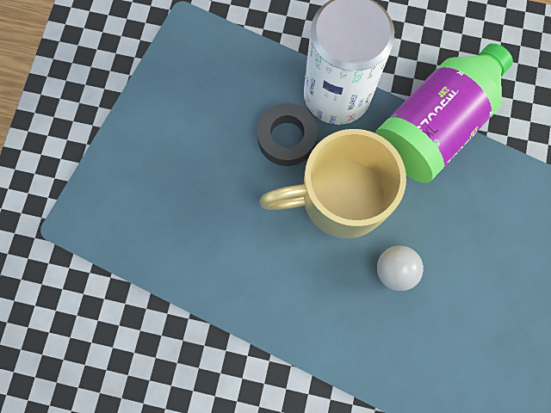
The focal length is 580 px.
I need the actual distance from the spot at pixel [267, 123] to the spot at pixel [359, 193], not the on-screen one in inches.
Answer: 4.3
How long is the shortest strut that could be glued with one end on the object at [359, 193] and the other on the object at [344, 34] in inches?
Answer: 1.1
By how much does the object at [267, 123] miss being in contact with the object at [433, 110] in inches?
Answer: 2.1
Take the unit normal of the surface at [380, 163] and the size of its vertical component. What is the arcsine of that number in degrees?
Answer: 2
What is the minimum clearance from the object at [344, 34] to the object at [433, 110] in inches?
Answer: 0.9
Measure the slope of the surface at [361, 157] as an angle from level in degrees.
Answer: 86
